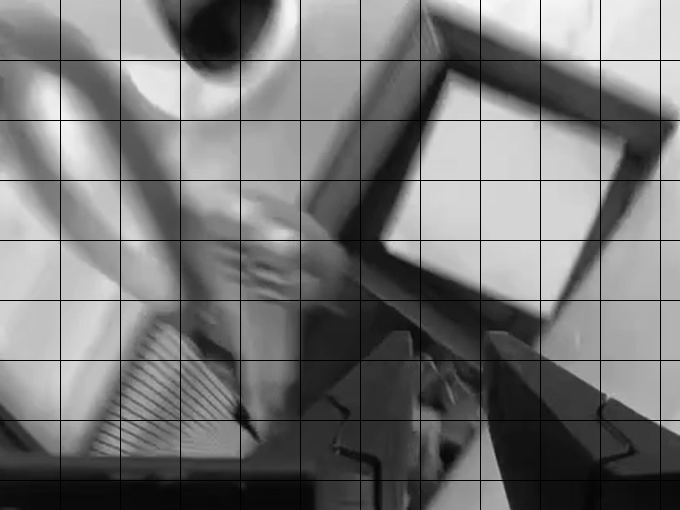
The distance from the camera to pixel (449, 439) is 19.6 cm.
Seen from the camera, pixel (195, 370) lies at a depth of 27.3 cm.
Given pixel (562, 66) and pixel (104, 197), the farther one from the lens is pixel (104, 197).
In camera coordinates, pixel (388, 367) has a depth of 8.3 cm.
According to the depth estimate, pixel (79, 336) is 30.4 cm from the camera.
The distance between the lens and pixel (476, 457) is 21.5 cm.
